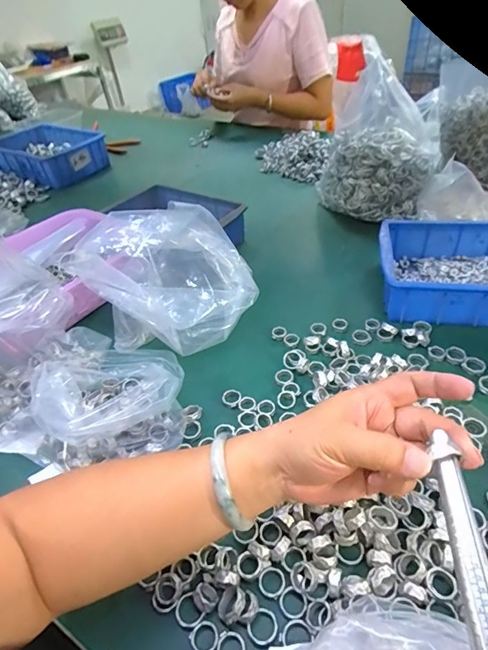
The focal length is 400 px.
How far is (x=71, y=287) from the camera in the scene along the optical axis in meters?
0.550

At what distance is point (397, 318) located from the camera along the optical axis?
547 mm

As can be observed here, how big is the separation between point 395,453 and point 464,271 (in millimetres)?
448

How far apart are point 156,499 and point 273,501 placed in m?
0.080

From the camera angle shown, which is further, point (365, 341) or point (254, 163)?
point (254, 163)

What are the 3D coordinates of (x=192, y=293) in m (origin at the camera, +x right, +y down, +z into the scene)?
(-0.063, -0.039, 0.487)

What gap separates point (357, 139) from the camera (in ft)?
2.312

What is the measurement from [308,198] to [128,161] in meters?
0.559

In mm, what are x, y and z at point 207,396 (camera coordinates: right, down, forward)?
(-44, 87, 487)

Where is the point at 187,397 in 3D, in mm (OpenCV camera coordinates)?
(-68, 87, 482)

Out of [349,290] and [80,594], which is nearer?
[80,594]

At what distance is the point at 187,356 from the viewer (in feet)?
1.733

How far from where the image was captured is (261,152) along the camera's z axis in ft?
3.429

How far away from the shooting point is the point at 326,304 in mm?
594

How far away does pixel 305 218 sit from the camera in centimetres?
81.1

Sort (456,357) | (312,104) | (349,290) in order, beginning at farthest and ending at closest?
(312,104) > (349,290) > (456,357)

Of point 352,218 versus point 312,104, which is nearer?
point 352,218

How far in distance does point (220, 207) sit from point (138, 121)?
0.762m

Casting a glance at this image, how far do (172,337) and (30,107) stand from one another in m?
1.450

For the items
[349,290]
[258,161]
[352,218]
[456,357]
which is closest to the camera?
[456,357]

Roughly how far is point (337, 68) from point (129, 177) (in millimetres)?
1502

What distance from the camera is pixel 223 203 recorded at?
75.3 centimetres

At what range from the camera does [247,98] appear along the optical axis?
44.63 inches
